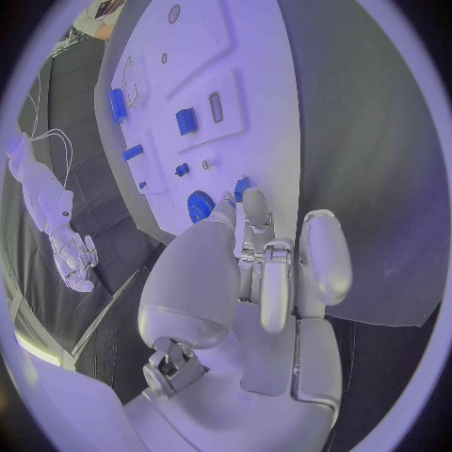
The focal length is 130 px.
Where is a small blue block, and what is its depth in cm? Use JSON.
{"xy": [187, 122], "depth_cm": 11.8}
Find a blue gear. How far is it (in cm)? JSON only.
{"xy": [200, 202], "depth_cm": 19.0}
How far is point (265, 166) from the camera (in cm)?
12.3
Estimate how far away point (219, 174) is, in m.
0.16
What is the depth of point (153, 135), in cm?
18.2
